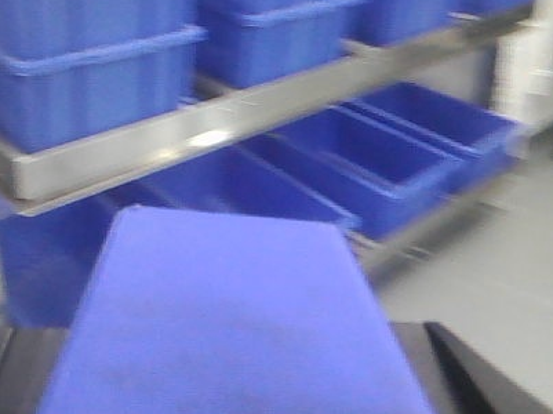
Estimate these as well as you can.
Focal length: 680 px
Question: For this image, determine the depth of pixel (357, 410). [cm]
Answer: About 7.7 cm.

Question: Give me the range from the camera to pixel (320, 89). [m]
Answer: About 1.491 m.

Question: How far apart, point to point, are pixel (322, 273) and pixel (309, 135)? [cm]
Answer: About 213.8 cm.

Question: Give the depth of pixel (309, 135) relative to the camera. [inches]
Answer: About 87.7 in.

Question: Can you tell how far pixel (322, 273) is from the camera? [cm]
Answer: About 10.6 cm.

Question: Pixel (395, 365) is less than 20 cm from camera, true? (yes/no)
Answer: Yes.

